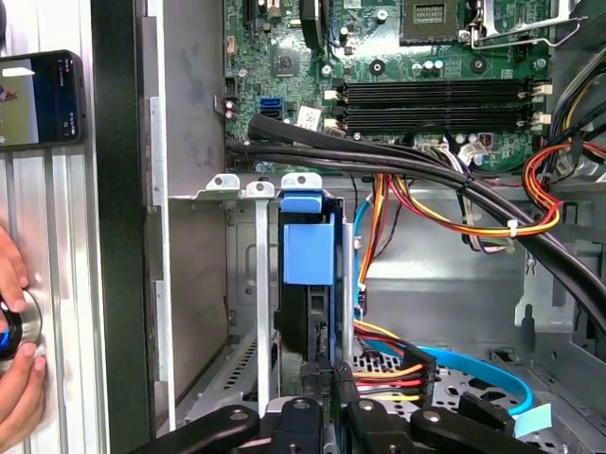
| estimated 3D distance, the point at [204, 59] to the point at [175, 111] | 7 cm |
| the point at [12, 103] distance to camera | 33 cm |
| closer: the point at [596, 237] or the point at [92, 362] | the point at [596, 237] |
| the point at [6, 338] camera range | 33 cm |
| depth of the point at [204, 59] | 26 cm |
